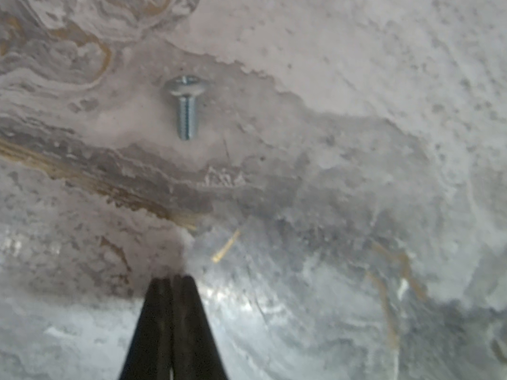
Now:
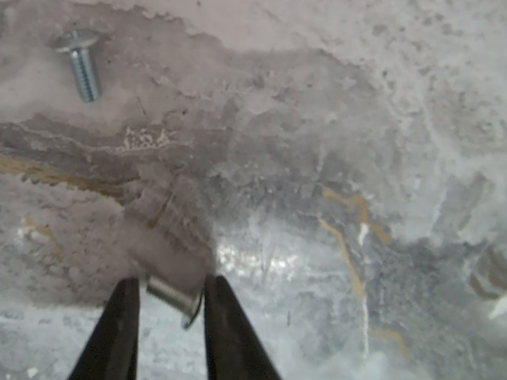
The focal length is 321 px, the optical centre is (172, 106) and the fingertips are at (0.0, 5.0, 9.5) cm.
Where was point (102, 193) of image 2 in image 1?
[177, 223]
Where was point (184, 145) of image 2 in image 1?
[257, 188]
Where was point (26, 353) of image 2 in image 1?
[76, 371]
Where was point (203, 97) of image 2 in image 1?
[281, 148]
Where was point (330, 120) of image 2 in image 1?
[387, 182]
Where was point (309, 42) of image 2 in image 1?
[378, 111]
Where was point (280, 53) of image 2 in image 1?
[352, 117]
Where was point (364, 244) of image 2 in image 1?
[403, 299]
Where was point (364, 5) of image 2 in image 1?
[427, 86]
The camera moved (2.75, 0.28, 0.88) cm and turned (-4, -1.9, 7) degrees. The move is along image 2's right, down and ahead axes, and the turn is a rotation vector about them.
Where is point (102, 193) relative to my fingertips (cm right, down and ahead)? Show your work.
Same point in image 1: (177, 223)
Lens distortion: small
Without the rotation = (177, 223) rotated by (4, 1.9, -7) degrees = (200, 196)
Parallax in x = 200 - 102 = 98 px
Pixels from centre = 200 - 172 = 28 px
Depth = (focal length * move right - pixels from centre * move ahead) / parallax = (321 * 2.75 - 28 * 0.88) / 98 = (882.75 - 24.64) / 98 = 858.11 / 98 = 8.8 cm
Right of the camera ~ -1.9 cm
Down from the camera ~ 2.2 cm
From the fingertips = (right, down, depth) - fingertips = (-1.9, 2.2, 8.8) - (0.0, 5.0, 9.5) = (-1.9, -2.8, -0.7) cm
Would the fingertips close on that exact spot? no
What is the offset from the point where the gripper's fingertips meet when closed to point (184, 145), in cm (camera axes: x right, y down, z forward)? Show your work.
Same point in image 1: (257, 188)
Lens distortion: small
Without the rotation = (257, 188) rotated by (4, 1.9, -7) degrees = (275, 154)
Parallax in x = 275 - 184 = 91 px
Pixels from centre = 275 - 172 = 103 px
Depth = (focal length * move right - pixels from centre * move ahead) / parallax = (321 * 2.75 - 103 * 0.88) / 91 = (882.75 - 90.64) / 91 = 792.11 / 91 = 8.7 cm
Right of the camera = (x - centre x) * depth / focal length = (184 - 172) * 8.7 / 321 = 0.3 cm
Down from the camera = (y - centre y) * depth / focal length = (145 - 106) * 8.7 / 321 = 1.1 cm
From the fingertips = (right, down, depth) - fingertips = (0.3, 1.1, 8.7) - (0.0, 5.0, 9.5) = (0.3, -3.9, -0.8) cm
Would the fingertips close on that exact spot? no
